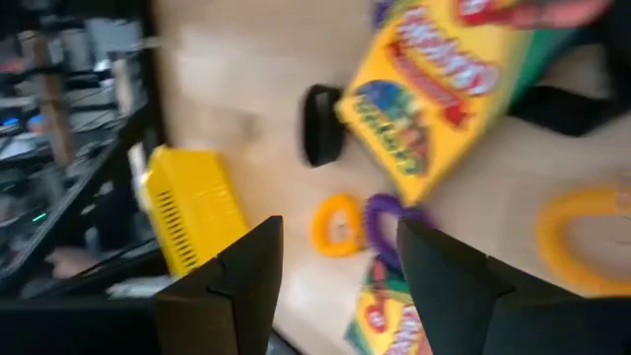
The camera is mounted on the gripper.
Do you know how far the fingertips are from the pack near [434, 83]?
7.7 centimetres.
